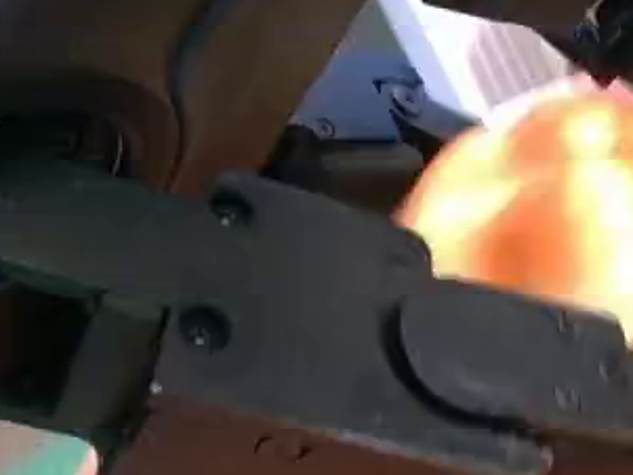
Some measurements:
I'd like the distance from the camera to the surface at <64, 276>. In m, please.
Its depth is about 0.063 meters.
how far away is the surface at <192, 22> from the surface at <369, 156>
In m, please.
0.065 meters or so.
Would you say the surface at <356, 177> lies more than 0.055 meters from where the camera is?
yes
